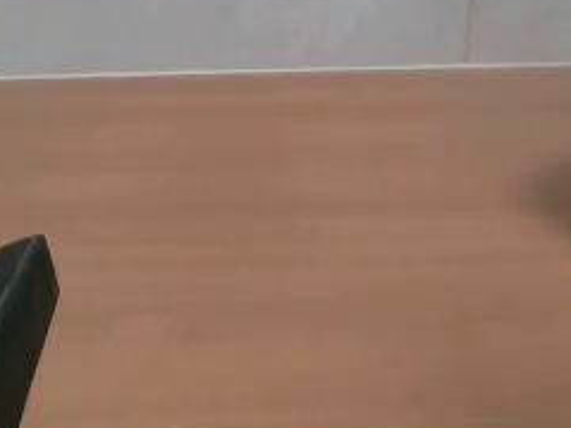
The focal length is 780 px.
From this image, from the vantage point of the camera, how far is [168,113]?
812 mm

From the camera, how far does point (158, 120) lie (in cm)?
79.3

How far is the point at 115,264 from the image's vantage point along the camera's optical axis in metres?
0.563

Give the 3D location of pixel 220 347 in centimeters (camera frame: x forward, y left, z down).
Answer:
(47.4, 4.0, 8.2)

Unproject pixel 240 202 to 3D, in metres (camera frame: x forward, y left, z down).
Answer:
(0.640, 0.038, -0.008)

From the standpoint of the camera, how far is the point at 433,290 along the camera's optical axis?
1.718ft

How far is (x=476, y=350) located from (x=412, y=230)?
0.476 ft

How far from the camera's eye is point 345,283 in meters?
0.534

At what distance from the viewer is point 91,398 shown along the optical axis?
43.8 centimetres

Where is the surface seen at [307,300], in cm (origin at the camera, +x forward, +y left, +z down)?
(51.8, -1.3, 5.8)

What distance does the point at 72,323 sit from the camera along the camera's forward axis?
1.634ft

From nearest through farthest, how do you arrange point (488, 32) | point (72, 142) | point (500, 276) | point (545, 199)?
point (500, 276) < point (545, 199) < point (72, 142) < point (488, 32)

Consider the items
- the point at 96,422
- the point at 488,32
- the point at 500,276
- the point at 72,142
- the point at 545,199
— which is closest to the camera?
the point at 96,422

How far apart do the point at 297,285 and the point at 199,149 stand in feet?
0.797

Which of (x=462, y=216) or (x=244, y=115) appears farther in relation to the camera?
(x=244, y=115)

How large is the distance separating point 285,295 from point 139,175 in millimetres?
227

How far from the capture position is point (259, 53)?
3.025 ft

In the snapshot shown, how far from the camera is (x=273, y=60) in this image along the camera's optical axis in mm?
926

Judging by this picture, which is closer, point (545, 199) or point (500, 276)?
point (500, 276)

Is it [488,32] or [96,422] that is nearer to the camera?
[96,422]

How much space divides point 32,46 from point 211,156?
1.060 ft

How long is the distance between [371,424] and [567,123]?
472 mm
